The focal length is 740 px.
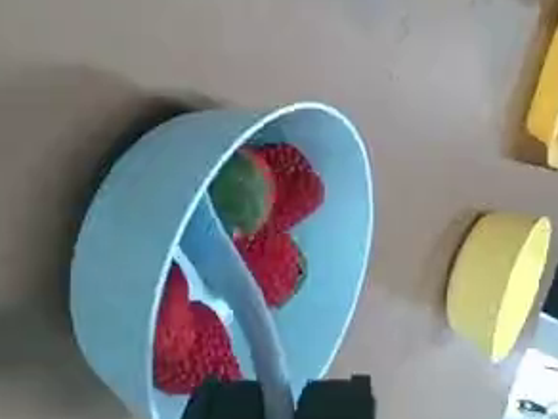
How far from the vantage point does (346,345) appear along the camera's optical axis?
436 mm

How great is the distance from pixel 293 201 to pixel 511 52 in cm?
32.3

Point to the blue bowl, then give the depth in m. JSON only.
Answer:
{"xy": [125, 257], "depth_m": 0.201}

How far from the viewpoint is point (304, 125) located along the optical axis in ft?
0.80

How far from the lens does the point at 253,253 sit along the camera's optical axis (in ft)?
0.85

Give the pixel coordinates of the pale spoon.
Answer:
[245, 291]

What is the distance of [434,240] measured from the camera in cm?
50.3

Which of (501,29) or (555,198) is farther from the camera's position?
(555,198)

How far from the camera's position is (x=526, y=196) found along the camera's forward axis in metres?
0.69

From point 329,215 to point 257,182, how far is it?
52mm

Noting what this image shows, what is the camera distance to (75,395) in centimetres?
25.4

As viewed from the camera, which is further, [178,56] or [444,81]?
[444,81]

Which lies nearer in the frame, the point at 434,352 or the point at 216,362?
the point at 216,362

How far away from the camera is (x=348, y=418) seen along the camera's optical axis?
13.0 cm

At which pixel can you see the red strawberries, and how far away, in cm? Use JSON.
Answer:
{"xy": [268, 192], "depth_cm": 24.7}

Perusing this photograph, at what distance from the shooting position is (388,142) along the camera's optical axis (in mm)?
393

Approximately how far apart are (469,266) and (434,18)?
0.22 m

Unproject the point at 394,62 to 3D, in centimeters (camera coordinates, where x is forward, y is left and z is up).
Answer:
(36.7, -5.8, 7.4)

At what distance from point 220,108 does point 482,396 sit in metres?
0.64

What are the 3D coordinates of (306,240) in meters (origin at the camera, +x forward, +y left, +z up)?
(0.291, -0.011, -0.012)
